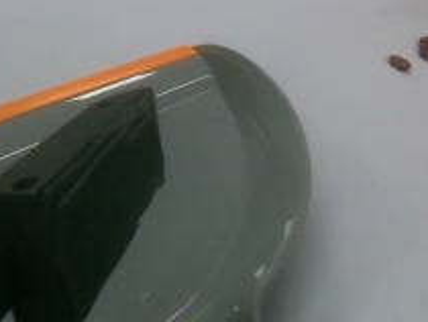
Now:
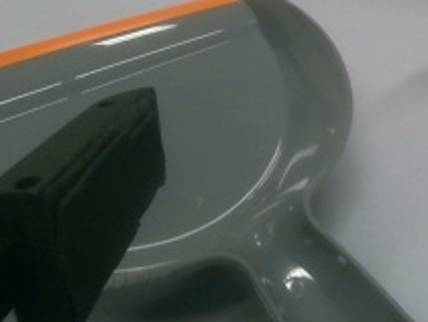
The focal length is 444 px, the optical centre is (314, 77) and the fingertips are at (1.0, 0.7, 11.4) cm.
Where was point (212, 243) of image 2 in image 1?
out of view
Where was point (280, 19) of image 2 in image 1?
[235, 73]
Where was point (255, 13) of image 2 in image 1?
[211, 67]
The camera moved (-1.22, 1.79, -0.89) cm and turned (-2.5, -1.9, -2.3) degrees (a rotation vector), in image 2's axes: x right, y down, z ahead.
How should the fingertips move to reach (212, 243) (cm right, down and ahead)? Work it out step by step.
Match in image 1: out of view, so can't triangulate
Depth by eye: about 15.9 cm
Right of the camera = (x - centre x) * depth / focal length = (212 - 314) * 15.9 / 444 = -3.7 cm
Down from the camera = (y - centre y) * depth / focal length = (243 - 77) * 15.9 / 444 = 5.9 cm
From the fingertips = (right, down, depth) - fingertips = (-3.7, 5.9, 15.9) - (1.0, 0.7, 11.4) = (-4.7, 5.2, 4.5) cm
Between the fingers? no
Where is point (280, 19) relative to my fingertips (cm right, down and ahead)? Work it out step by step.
Match in image 1: (235, 73)
Lens distortion: small
Without the rotation = (235, 73) rotated by (2.5, 1.9, 2.3) degrees = (251, 51)
Disparity in y = 51 - 19 = 32 px
Pixels from centre = 51 - 77 = -26 px
Depth = (focal length * move down - pixels from centre * move ahead) / disparity = (444 * 1.79 - (-26) * (-0.89)) / 32 = (794.76 - 23.14) / 32 = 771.62 / 32 = 24.1 cm
Right of the camera = (x - centre x) * depth / focal length = (280 - 314) * 24.1 / 444 = -1.8 cm
Down from the camera = (y - centre y) * depth / focal length = (19 - 77) * 24.1 / 444 = -3.1 cm
From the fingertips = (right, down, depth) - fingertips = (-1.8, -3.1, 24.1) - (1.0, 0.7, 11.4) = (-2.8, -3.8, 12.7) cm
Between the fingers? no
